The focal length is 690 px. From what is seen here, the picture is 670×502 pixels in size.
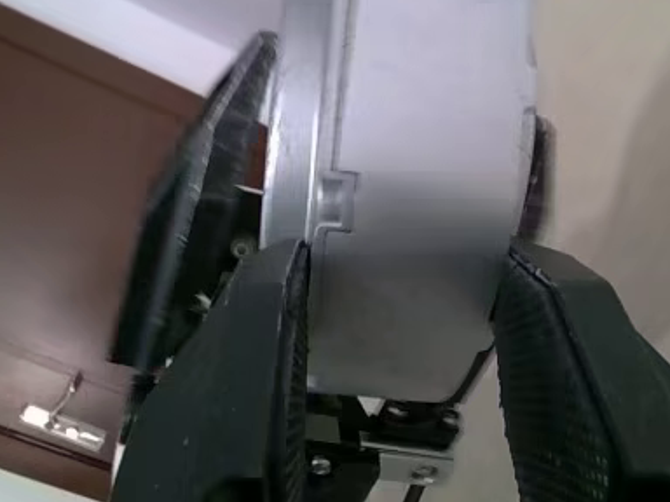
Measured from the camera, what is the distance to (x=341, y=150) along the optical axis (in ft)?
0.296

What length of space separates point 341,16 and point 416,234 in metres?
0.031

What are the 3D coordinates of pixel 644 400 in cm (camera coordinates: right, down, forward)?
(2.9, 1.4, 6.7)

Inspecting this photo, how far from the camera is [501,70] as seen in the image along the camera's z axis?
0.295 ft

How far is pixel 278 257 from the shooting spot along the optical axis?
0.086m

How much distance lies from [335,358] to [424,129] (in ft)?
0.120

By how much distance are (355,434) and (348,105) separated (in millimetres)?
81

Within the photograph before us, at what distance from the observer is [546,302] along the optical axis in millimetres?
77

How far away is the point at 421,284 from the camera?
9.4cm

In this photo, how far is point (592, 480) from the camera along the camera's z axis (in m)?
0.065

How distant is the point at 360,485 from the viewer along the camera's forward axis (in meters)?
0.151

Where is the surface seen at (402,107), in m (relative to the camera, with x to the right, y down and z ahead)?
(0.009, -0.019, 0.090)

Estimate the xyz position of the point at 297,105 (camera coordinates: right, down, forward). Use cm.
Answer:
(-0.5, -2.1, 9.7)

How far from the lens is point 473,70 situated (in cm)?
9.0

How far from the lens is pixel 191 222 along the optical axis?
0.112 meters

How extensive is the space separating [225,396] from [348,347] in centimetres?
3.7

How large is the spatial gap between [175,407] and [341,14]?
5.5 centimetres

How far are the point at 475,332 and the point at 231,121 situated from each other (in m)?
0.051
